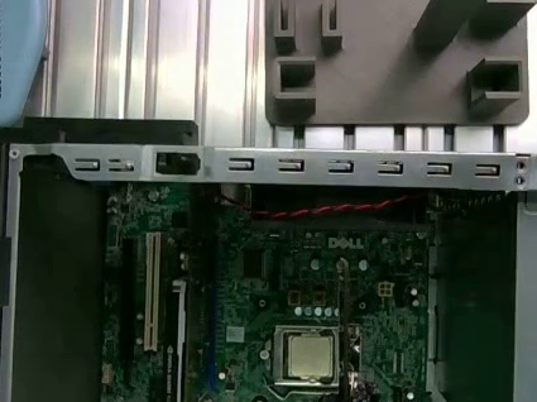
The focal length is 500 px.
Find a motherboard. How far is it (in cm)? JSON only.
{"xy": [230, 305], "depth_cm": 37.5}
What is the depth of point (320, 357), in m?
0.37
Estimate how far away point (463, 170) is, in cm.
22.4
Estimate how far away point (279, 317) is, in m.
0.38
